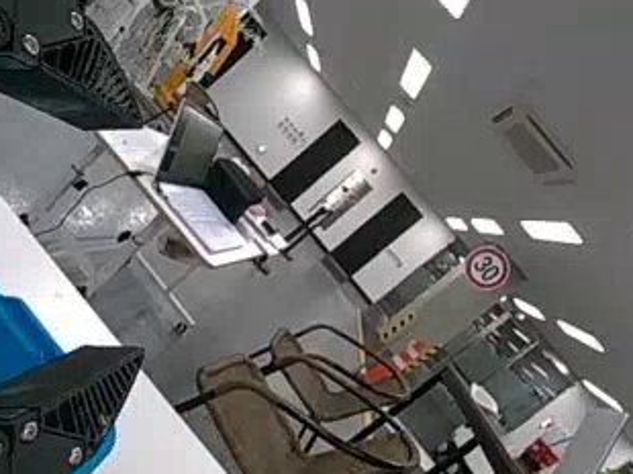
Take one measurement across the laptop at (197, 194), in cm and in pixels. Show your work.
Actual span ≈ 38.6 cm
Opposite edges: (180, 107), (209, 249)
Apparent span = sqrt((209 - 180)^2 + (249 - 107)^2) = 145 px
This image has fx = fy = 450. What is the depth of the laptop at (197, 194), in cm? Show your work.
Distance = focal length * actual span / apparent span = 450 * 38.6 / 145 = 119.8 cm
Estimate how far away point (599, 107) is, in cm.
289.0
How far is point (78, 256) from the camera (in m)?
1.278
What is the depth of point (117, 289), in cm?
214.5
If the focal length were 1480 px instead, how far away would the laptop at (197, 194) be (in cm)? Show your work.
Distance = focal length * actual span / apparent span = 1480 * 38.6 / 145 = 394.0 cm
